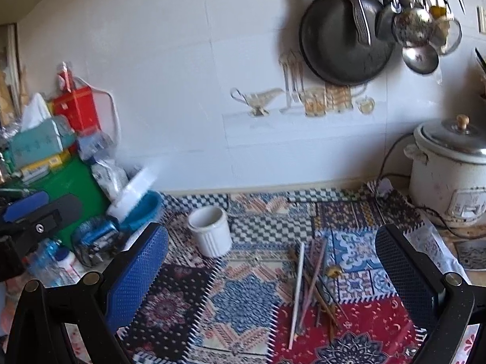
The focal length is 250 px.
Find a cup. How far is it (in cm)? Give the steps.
Pixel: (207, 233)
Opposite edges: (192, 235), (229, 228)
Apparent span = sqrt((229 - 192)^2 + (235 - 228)^2) = 38 px
True span ≈ 8.1 cm
Depth = focal length * true span / apparent span = 250 * 8.1 / 38 = 53.3 cm
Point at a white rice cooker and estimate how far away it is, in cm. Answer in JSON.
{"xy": [456, 157], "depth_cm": 40.1}
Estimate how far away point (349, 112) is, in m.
0.613
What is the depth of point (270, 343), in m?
0.322
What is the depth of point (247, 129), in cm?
64.9
